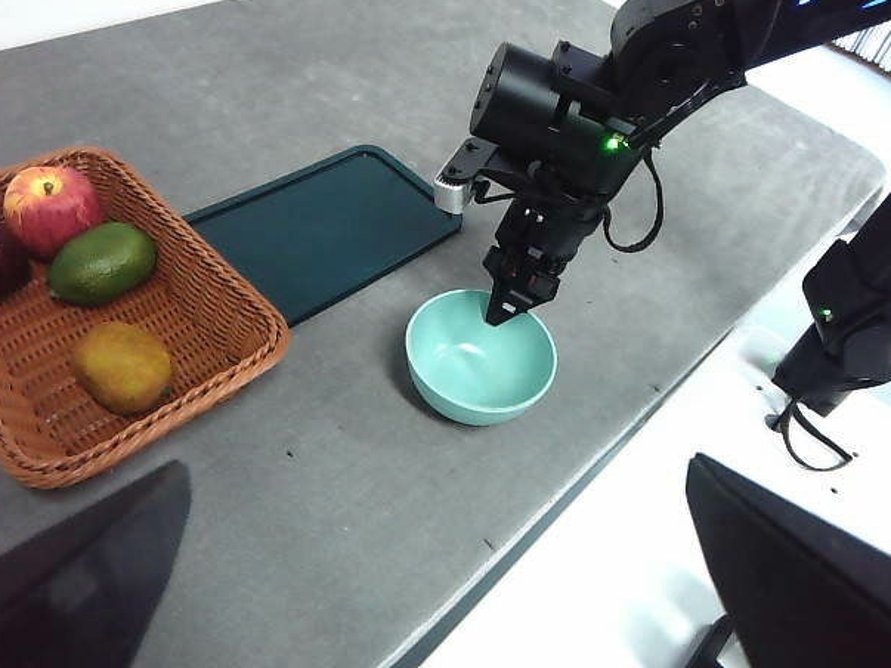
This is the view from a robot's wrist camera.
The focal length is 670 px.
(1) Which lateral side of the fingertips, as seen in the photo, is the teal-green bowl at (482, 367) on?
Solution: Right.
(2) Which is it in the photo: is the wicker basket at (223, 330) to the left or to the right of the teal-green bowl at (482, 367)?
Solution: Left.
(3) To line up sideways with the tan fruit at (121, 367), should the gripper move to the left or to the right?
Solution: Left.
